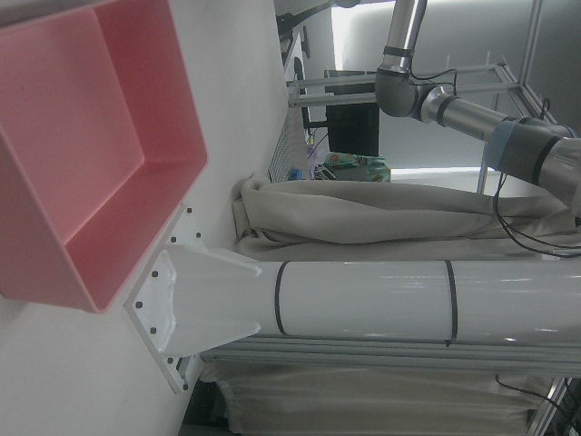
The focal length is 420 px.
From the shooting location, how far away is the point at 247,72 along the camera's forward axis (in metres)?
1.193

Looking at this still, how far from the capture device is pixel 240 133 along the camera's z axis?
1114mm

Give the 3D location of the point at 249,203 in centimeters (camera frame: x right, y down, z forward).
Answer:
(-10.6, -3.0, 102.1)

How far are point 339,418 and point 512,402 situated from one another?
1.948ft

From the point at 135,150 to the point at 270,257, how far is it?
0.487m

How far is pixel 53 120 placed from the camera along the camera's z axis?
460mm

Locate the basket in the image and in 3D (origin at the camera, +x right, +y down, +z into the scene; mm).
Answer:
[172, 117], at (-170, -140, 595)

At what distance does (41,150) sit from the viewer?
1.451 ft

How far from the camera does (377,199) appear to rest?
3.486ft

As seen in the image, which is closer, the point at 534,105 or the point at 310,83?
the point at 534,105

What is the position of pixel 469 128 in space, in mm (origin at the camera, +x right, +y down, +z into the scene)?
(483, -239, 1144)

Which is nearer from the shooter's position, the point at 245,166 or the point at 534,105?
the point at 245,166

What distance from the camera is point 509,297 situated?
0.590m

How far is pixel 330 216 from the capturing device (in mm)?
1001

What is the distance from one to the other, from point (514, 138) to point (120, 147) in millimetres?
801

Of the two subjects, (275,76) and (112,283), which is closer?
(112,283)

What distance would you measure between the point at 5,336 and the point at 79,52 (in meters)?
0.330

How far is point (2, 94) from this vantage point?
39.4 centimetres
